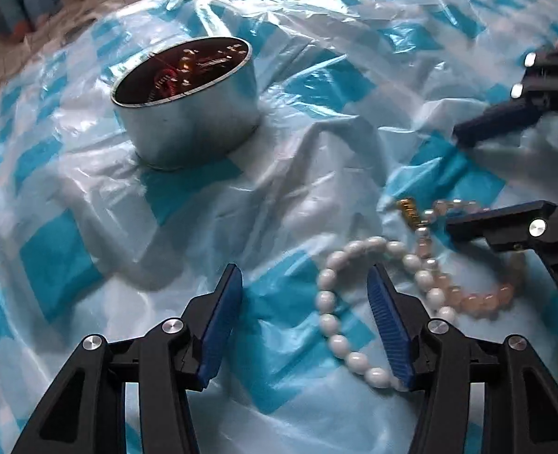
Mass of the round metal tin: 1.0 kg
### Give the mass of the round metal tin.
The round metal tin has a mass of 1.0 kg.

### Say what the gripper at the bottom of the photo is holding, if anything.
Nothing clearly held; one finger is by the white beads

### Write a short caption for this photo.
Bead strings and a metal tin on checked plastic

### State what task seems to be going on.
Picking up strings of beads

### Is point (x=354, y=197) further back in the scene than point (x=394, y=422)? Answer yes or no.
Yes

